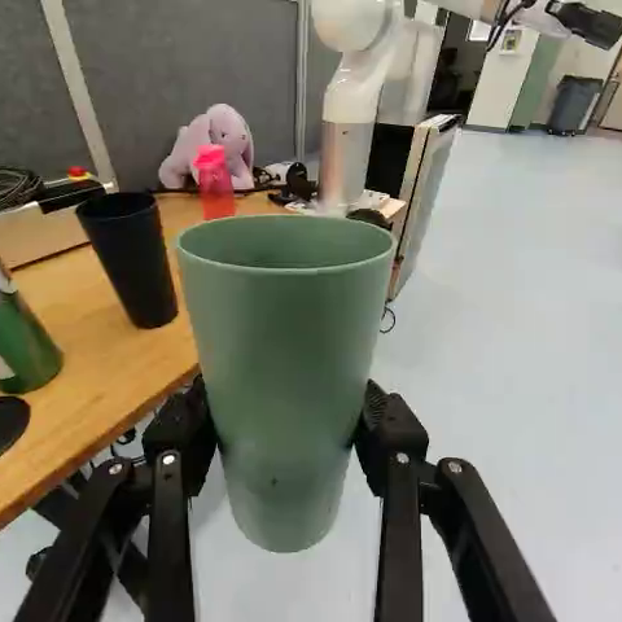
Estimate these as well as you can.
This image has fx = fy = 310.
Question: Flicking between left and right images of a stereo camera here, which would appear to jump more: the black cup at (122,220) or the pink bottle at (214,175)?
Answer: The black cup

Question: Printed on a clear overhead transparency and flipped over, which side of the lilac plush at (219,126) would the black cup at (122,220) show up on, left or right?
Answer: Right

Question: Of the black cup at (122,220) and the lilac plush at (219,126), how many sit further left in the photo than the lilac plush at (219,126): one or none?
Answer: One

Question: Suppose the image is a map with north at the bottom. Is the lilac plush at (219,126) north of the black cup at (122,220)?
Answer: No

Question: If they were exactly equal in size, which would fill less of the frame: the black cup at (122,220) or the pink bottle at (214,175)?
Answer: The pink bottle

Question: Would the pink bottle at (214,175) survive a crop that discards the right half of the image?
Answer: Yes

